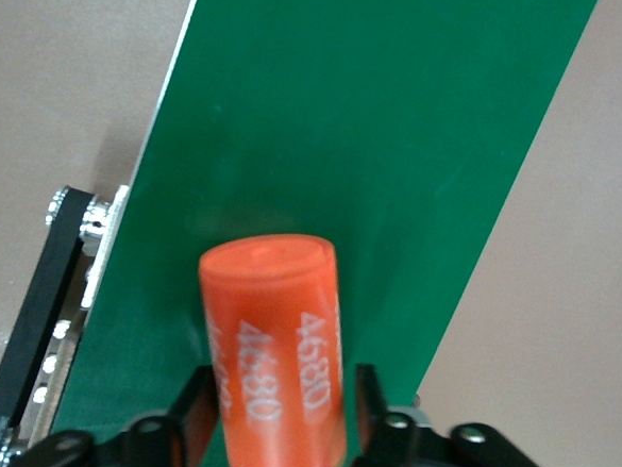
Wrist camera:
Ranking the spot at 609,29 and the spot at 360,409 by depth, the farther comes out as the spot at 609,29.
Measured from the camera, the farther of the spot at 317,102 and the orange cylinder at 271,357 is the spot at 317,102.
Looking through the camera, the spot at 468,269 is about 19 centimetres away.
